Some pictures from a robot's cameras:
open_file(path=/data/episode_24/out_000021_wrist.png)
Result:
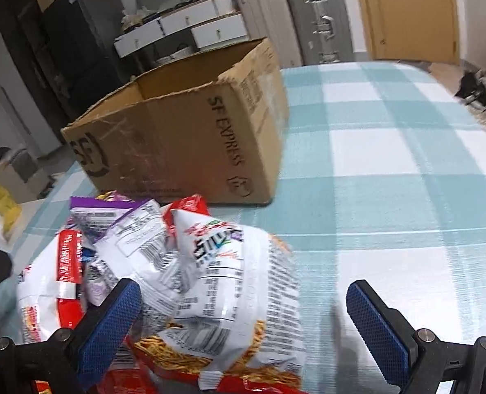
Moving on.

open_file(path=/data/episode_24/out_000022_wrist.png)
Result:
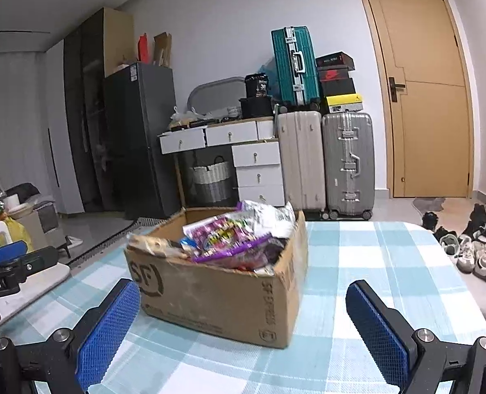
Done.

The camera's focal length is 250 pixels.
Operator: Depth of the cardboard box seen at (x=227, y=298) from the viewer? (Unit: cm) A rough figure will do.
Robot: 25 centimetres.
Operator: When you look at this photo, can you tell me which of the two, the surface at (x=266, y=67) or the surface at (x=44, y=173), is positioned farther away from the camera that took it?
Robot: The surface at (x=44, y=173).
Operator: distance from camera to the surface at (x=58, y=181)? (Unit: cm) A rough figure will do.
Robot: 306 centimetres.
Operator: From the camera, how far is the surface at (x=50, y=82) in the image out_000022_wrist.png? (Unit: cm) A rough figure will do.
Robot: 269 centimetres.
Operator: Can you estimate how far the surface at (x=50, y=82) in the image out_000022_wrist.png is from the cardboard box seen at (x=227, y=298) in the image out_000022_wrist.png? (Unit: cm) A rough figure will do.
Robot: 425 centimetres.
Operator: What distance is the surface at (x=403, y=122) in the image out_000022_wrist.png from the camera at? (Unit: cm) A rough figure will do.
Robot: 192 centimetres.
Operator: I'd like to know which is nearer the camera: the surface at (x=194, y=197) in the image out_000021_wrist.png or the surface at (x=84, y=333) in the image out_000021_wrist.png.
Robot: The surface at (x=84, y=333) in the image out_000021_wrist.png.
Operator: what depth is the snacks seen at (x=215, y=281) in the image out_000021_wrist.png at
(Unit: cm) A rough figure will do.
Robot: 11 centimetres.
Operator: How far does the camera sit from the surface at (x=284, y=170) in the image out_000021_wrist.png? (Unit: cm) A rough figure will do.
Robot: 24 centimetres.
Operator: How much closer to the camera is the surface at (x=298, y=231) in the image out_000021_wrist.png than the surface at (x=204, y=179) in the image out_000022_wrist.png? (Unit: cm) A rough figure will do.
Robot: 205 centimetres.
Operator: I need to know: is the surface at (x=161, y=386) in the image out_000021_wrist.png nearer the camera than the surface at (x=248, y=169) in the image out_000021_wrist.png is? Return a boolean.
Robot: True
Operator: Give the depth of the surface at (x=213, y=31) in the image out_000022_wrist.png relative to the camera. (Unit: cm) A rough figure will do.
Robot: 225 centimetres.
